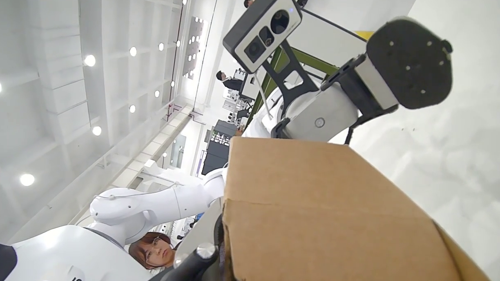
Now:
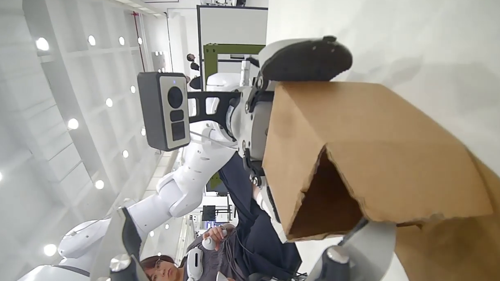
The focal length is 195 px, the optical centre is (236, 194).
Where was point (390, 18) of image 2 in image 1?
out of view
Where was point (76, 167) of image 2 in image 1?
[79, 105]
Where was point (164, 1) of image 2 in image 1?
out of view
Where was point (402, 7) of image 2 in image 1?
out of view
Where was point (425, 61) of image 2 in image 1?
out of view
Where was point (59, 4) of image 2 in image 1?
out of view
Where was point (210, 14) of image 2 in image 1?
hidden
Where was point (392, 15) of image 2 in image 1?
out of view
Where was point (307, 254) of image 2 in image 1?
out of view
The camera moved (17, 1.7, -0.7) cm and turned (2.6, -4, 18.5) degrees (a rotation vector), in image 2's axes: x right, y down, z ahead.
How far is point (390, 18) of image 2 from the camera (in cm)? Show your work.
Match in image 1: out of view, so can't triangulate
Estimated depth ≈ 12.2 cm
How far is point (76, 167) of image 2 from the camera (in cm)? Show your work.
Match in image 1: (79, 105)
Lens distortion: too large to triangulate
Estimated depth ≈ 478.4 cm
